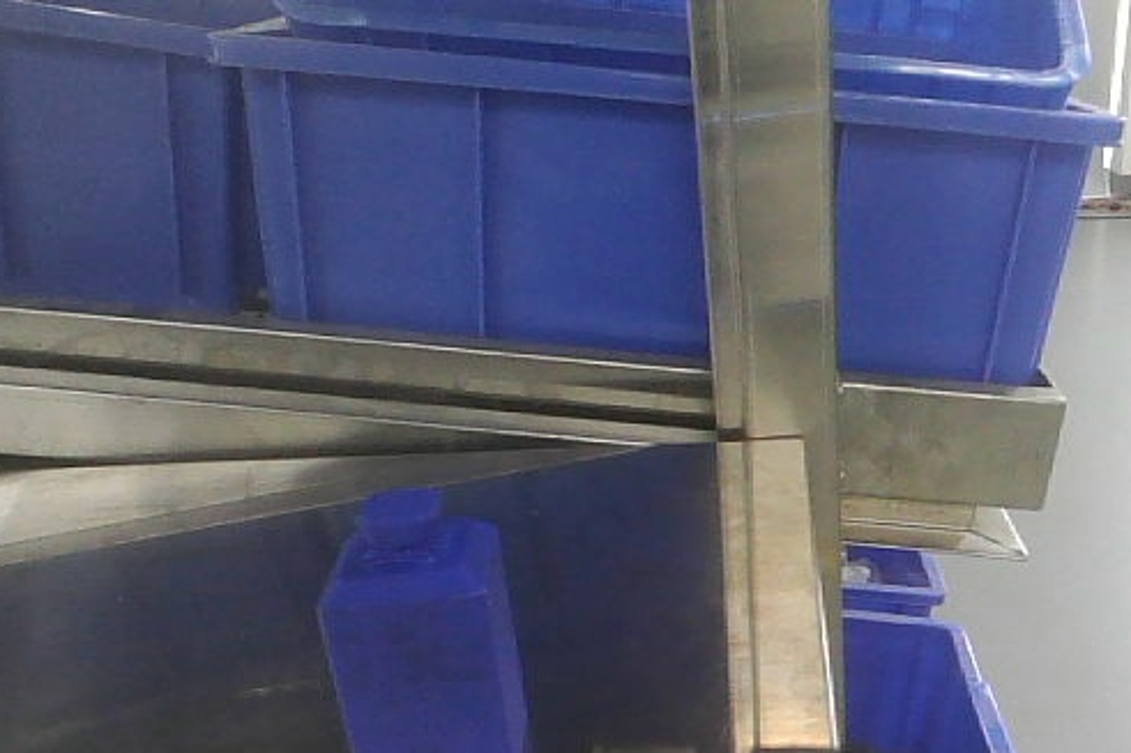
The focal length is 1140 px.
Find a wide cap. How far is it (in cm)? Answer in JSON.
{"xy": [404, 514], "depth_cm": 32.7}
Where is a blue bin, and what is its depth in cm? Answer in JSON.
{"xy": [936, 751], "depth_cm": 123.2}
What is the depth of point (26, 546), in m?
0.525
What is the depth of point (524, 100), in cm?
59.8
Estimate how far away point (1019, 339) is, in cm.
67.0
